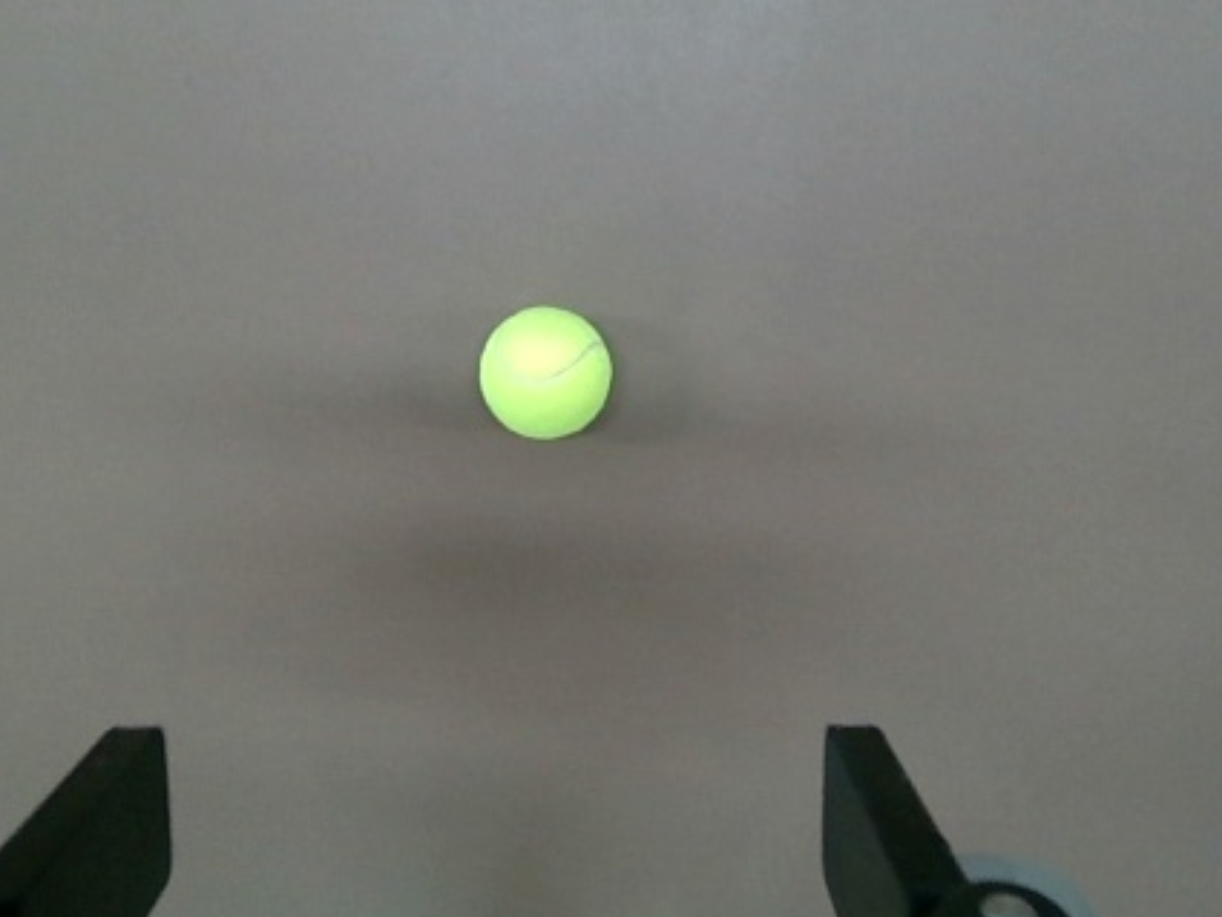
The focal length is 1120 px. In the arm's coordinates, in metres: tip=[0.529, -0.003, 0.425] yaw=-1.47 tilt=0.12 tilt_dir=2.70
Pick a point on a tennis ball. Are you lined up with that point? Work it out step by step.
Tennis ball: at (544, 372)
Spot straight below the gripper: (598, 296)
Offset right in the image ≈ -0.024 m
Offset up in the image ≈ -0.028 m
Image right, in the arm's axes = (cos(yaw), sin(yaw)) = (cos(-1.47), sin(-1.47)) = (0.101, -0.995)
Image up, in the arm's axes = (-sin(yaw), cos(yaw)) = (0.995, 0.101)
Move = offset right × image right + offset up × image up = -0.024 × (0.101, -0.995) + (-0.028) × (0.995, 0.101) = (-0.030, 0.021) m
New position = tip + move = (0.529, -0.003) + (-0.030, 0.021) = (0.499, 0.018) m
Length of the move = √((-0.030)² + 0.021²) = 0.037 m
Lined up (within 0.02 m)? 0.037 ≥ 0.02, so no
